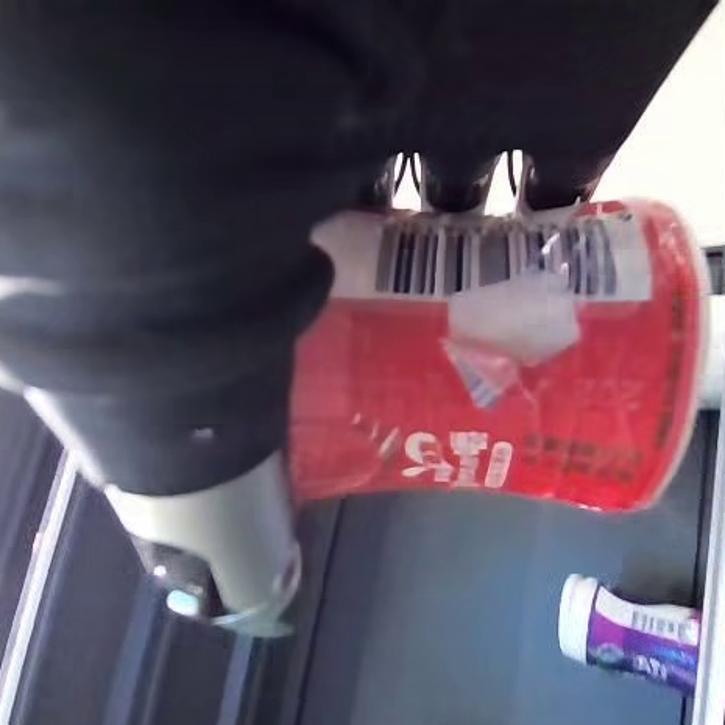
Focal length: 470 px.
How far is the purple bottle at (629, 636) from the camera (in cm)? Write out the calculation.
True size ≈ 4.4 cm
Edge pixels: (619, 671), (639, 604)
Size in the image = sqrt((639 - 619)^2 + (671 - 604)^2) = 70 px
Distance from the camera = focal length * true size / size in the image = 470 * 4.4 / 70 = 29.5 cm
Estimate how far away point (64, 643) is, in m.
0.355
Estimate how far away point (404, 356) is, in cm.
8.8
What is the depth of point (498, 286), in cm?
8.9
